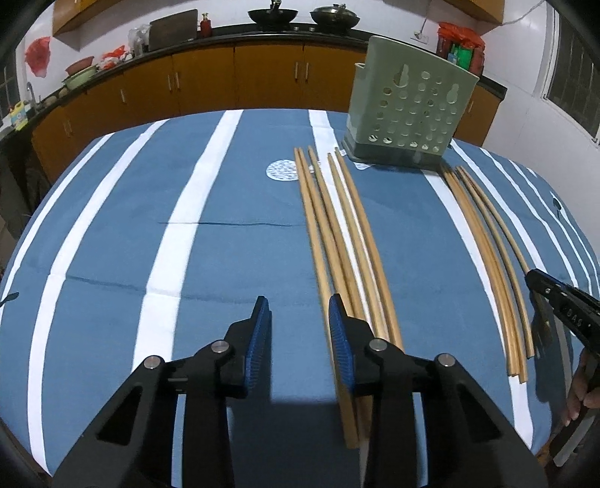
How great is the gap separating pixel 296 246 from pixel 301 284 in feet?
0.100

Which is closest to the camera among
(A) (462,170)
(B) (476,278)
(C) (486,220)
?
(B) (476,278)

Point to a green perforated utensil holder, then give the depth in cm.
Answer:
(408,112), 19.6 cm

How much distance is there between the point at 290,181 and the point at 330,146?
0.089 m

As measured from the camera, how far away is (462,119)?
1224mm

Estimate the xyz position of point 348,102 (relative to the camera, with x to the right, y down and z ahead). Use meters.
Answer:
(0.306, -0.875, 1.221)

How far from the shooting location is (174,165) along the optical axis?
0.730ft

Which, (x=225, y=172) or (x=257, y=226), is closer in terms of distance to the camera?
(x=257, y=226)

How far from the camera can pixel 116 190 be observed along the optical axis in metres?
0.194

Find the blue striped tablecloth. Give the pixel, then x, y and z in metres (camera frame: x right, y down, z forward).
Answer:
(224, 262), at (-0.051, 0.013, 0.153)

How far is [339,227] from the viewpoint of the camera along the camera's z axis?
0.178 metres

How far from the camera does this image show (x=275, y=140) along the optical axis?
0.862 ft

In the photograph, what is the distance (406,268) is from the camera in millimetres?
161

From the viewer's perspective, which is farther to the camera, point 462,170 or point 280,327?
point 462,170

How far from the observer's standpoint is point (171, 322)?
4.84 inches

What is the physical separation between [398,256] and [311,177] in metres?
0.111

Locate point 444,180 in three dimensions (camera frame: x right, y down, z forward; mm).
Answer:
(187, -81, 248)

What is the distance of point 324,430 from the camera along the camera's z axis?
92 mm

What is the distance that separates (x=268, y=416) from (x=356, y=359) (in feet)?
0.223
